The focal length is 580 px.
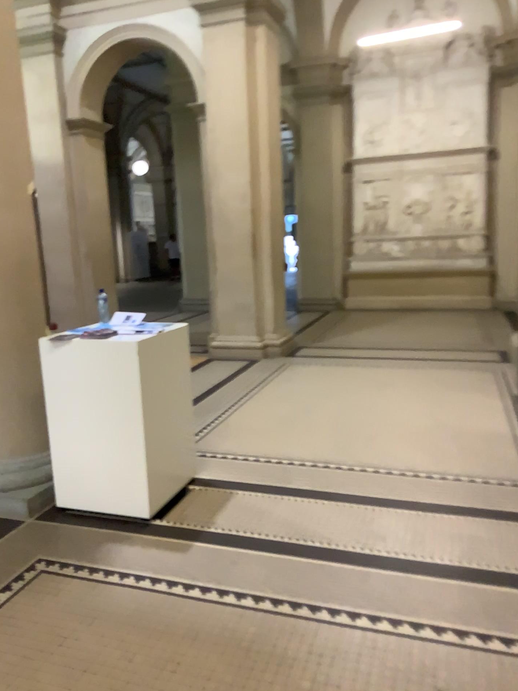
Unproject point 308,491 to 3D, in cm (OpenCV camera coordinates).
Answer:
(29, 86, 341)

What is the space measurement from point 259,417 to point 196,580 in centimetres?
230

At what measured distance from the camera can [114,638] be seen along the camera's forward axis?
7.22ft

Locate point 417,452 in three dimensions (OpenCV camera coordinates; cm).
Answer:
(107, 72, 390)

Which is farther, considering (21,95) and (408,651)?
(21,95)

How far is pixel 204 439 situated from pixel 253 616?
211 cm

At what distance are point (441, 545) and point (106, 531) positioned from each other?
1690mm

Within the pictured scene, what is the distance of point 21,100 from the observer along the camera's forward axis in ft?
10.7

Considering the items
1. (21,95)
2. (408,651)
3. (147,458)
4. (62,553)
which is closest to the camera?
(408,651)

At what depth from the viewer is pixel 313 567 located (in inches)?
103

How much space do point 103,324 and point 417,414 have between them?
266cm

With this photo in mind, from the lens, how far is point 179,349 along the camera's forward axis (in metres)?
3.28

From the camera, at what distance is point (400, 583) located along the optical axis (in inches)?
97.6

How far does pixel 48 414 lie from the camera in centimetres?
319

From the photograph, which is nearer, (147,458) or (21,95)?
(147,458)

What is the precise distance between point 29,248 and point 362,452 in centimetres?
248

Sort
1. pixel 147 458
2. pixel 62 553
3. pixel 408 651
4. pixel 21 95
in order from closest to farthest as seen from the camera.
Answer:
pixel 408 651, pixel 62 553, pixel 147 458, pixel 21 95

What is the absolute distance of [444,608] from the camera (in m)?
2.30

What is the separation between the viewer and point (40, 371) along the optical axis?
3.16 meters

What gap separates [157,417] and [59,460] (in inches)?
24.4

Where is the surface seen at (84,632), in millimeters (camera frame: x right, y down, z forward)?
(-675, 1110, 2237)

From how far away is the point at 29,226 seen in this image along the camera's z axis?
10.7 ft

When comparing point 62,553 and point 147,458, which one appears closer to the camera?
point 62,553
